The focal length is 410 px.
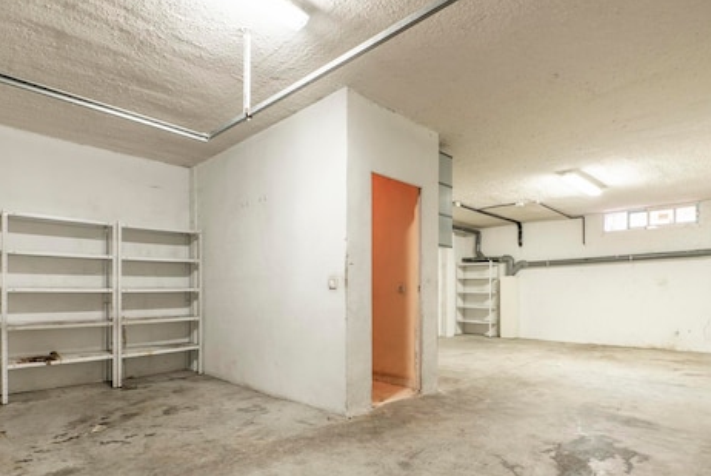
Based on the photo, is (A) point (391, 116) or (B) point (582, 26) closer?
(B) point (582, 26)

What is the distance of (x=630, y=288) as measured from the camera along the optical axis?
7937mm

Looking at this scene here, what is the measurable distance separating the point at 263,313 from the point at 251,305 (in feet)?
0.81

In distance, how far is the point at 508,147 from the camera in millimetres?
4795

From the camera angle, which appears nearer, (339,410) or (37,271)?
(339,410)

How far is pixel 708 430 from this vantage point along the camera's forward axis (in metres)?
2.97

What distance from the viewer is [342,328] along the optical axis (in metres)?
3.28

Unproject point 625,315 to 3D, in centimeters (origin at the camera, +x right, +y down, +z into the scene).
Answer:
(529, 152, 791)

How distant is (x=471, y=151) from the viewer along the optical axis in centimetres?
493

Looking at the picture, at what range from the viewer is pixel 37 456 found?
2432 mm

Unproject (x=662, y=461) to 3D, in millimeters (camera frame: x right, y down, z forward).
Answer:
(1882, 1371, 2410)

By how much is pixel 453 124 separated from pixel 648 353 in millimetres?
5846

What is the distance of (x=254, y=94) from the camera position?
352 centimetres

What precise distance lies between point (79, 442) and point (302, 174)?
2.64 metres

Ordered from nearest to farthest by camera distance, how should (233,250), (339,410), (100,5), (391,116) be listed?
(100,5) < (339,410) < (391,116) < (233,250)

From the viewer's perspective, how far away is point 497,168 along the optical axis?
560 cm

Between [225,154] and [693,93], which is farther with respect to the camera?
[225,154]

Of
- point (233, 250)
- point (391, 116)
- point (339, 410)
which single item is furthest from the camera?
point (233, 250)

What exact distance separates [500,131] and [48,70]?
3.97 metres

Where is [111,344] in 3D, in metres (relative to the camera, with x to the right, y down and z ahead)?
(-2.77, 1.22, 4.58)

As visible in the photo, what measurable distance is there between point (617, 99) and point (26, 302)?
5.98 metres

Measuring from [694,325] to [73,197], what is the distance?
9715 mm

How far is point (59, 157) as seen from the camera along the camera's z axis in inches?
179
